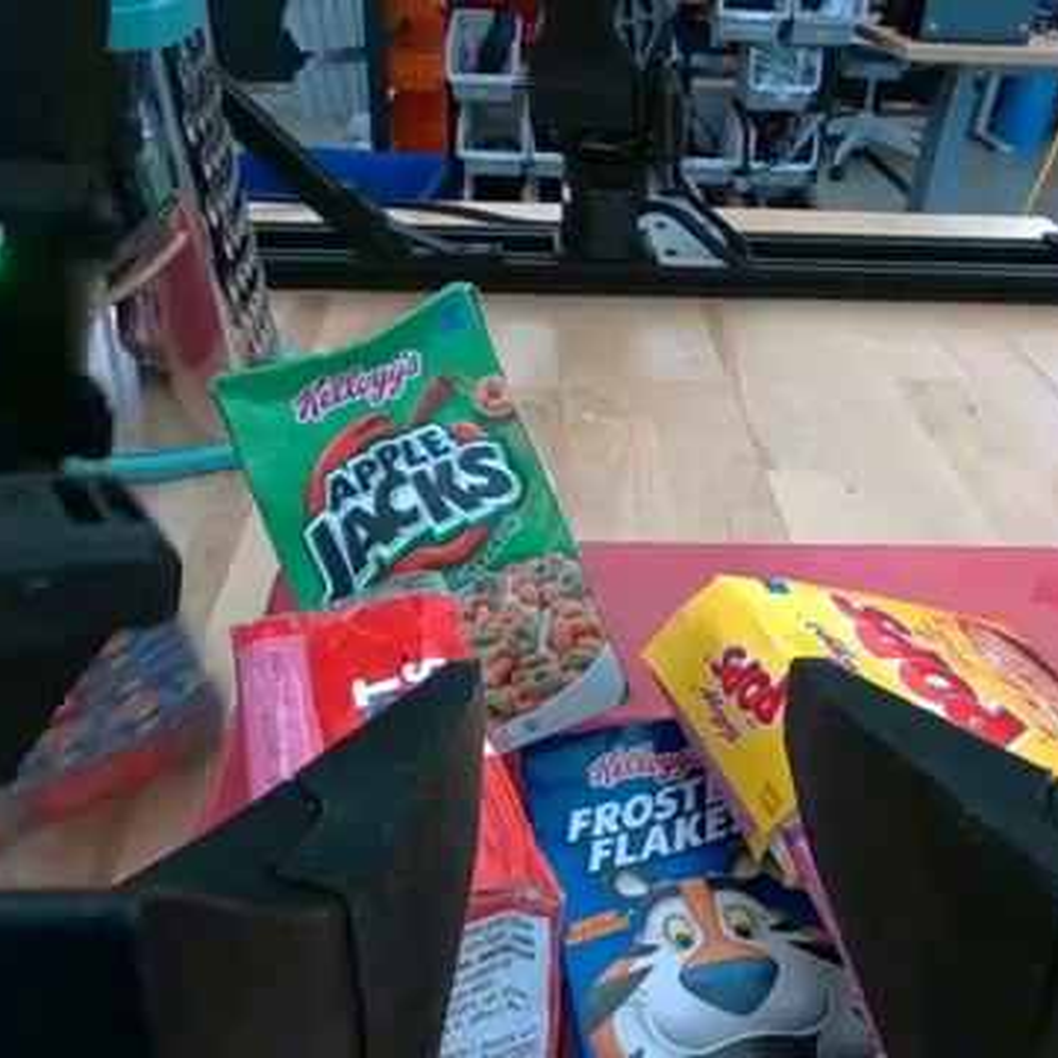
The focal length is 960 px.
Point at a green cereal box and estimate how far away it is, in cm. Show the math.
Position in the image: (401, 486)
Edges: (294, 591), (551, 490)
Apparent span = sqrt((551 - 294)^2 + (591 - 490)^2) = 276 px
Physical span: about 7.1 cm
Depth = focal length * physical span / apparent span = 960 * 7.1 / 276 = 24.7 cm
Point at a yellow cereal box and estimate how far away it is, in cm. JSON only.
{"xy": [950, 659], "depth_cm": 25.6}
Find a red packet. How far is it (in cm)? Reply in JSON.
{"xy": [330, 662], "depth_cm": 16.9}
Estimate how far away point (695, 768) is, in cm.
25.5
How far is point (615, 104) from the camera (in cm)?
54.4
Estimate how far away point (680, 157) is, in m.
0.606
